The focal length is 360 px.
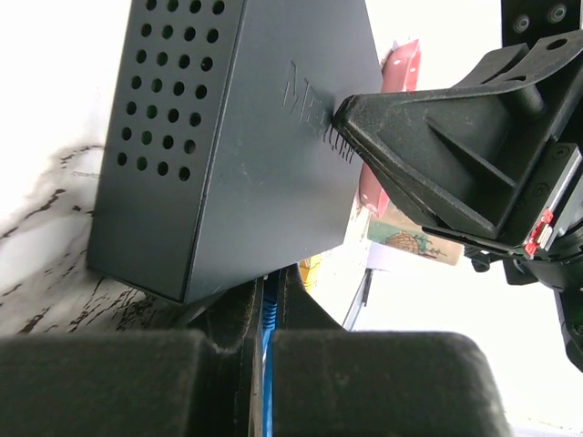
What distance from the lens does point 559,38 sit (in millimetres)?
159

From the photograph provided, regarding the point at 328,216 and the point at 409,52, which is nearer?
the point at 328,216

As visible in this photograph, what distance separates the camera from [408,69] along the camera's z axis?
13.07 inches

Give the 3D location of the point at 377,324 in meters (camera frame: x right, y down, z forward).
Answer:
(0.185, 0.225, 0.787)

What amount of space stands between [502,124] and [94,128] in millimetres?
158

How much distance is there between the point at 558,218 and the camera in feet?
0.468

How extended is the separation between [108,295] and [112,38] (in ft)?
0.178

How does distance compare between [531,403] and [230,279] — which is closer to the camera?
[230,279]

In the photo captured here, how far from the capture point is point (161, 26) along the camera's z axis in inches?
2.58

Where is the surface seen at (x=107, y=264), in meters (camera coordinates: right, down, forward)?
(-0.037, 0.008, 0.071)

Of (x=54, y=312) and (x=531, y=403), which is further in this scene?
(x=531, y=403)

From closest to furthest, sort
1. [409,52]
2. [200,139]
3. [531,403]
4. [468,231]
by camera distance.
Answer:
[200,139], [468,231], [409,52], [531,403]

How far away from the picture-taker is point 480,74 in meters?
0.176

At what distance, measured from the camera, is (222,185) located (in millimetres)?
68

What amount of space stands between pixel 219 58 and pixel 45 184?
1.47 inches

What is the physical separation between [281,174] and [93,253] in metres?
0.048

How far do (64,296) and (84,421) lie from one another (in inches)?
2.04

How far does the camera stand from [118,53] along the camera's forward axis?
69mm

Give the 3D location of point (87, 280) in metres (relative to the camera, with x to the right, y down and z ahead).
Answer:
(-0.044, 0.012, 0.075)

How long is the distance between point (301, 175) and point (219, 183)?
0.149 feet

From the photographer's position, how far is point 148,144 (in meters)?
0.068

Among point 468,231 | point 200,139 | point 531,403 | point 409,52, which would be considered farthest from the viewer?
point 531,403

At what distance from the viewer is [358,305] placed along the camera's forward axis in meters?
0.725
